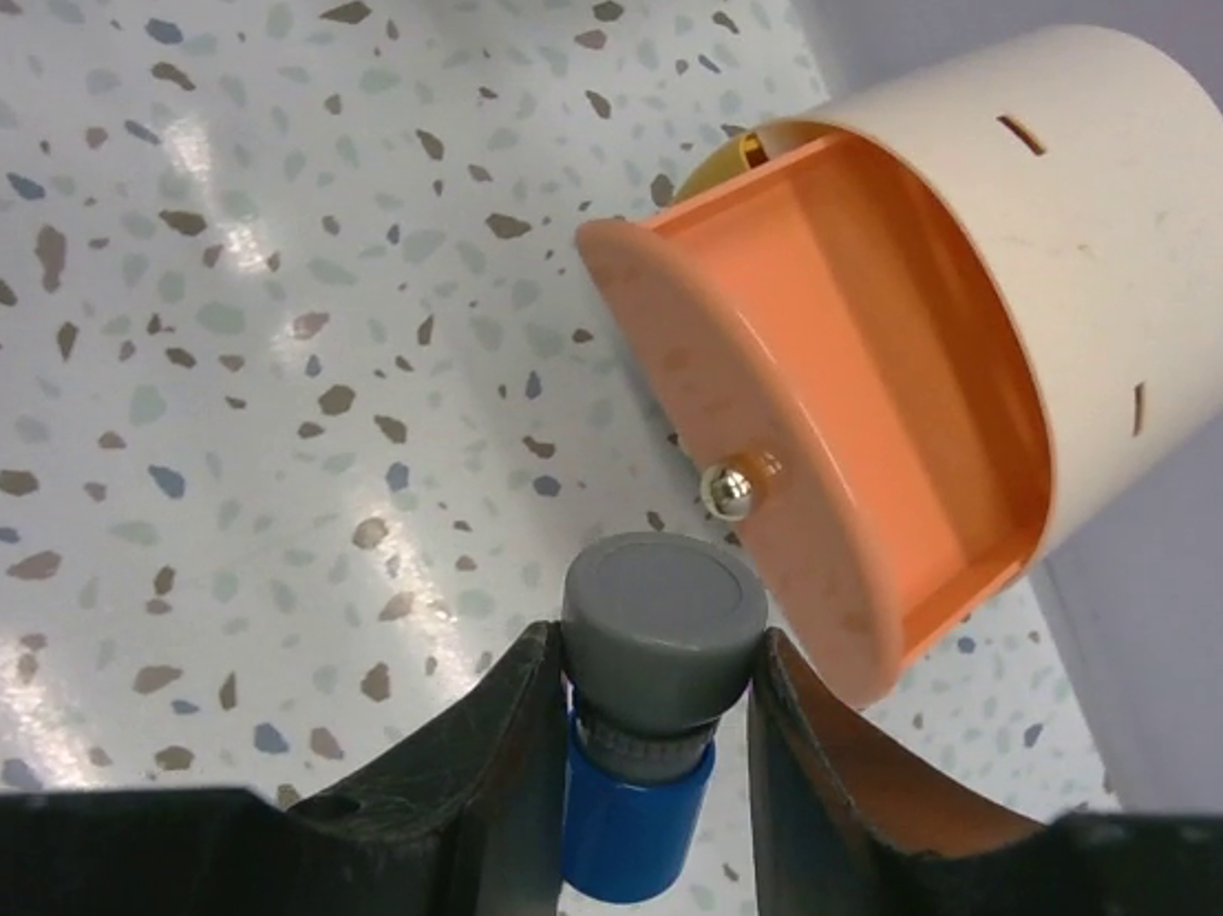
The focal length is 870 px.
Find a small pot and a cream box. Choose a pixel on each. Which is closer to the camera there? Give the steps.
Small pot: pixel (650, 619), depth ≈ 12.8 cm
Cream box: pixel (1113, 237), depth ≈ 32.3 cm
Comparison: 12.8 < 32.3
Closer: small pot
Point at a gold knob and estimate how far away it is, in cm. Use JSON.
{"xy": [734, 484], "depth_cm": 30.3}
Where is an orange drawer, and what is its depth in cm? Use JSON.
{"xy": [848, 325], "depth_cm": 36.2}
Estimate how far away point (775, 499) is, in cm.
31.0
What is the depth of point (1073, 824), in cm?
3.4
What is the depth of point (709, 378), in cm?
30.0
